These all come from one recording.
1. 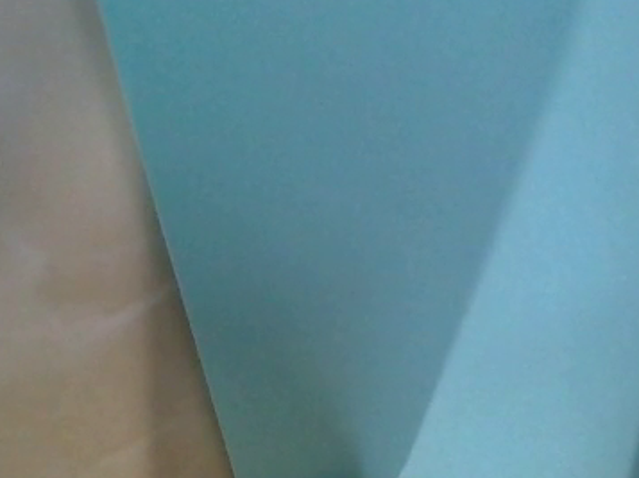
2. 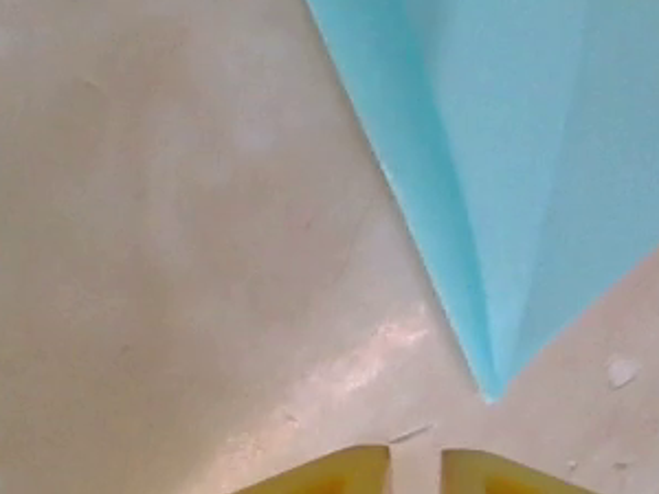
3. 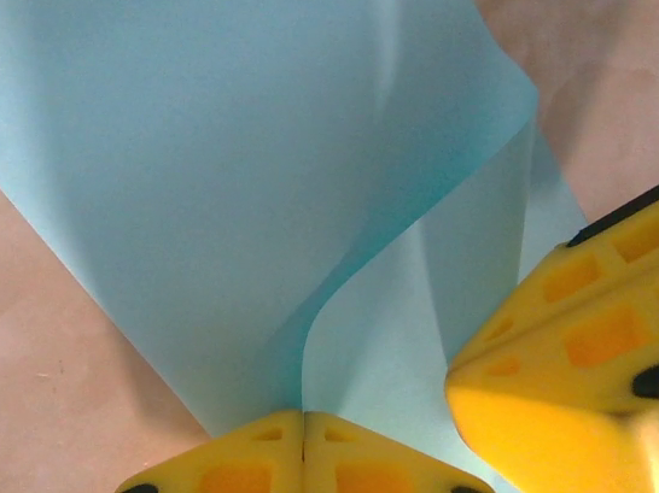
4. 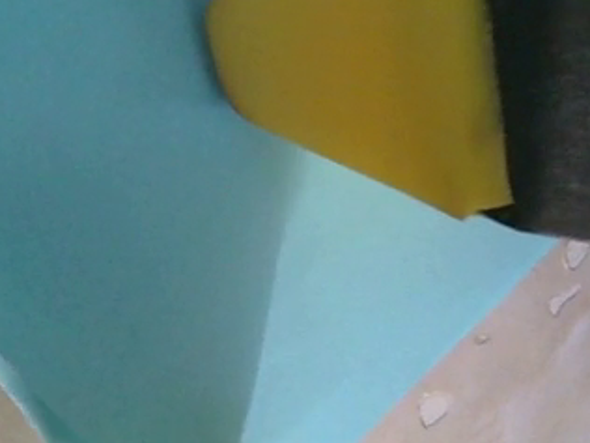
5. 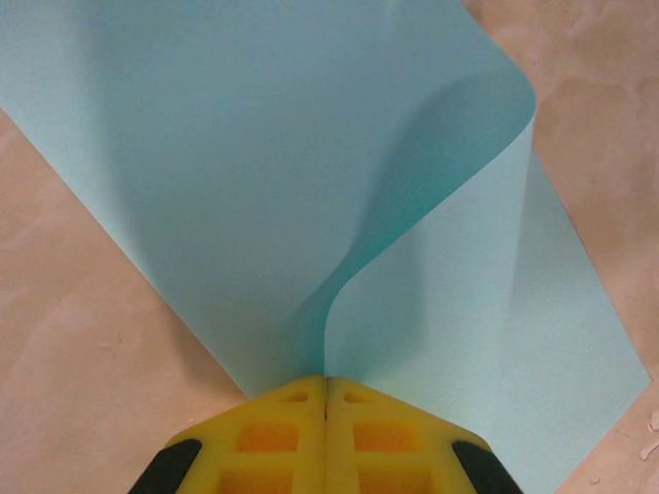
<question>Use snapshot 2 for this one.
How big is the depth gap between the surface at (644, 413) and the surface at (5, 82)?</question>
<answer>57 mm</answer>
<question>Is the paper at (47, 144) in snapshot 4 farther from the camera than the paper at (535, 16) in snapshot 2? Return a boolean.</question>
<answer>False</answer>
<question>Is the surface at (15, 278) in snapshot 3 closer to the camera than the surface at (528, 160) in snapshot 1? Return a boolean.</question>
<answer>True</answer>
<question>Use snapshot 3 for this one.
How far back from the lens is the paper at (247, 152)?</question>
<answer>88 mm</answer>
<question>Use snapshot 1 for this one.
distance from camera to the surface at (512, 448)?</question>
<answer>110 mm</answer>
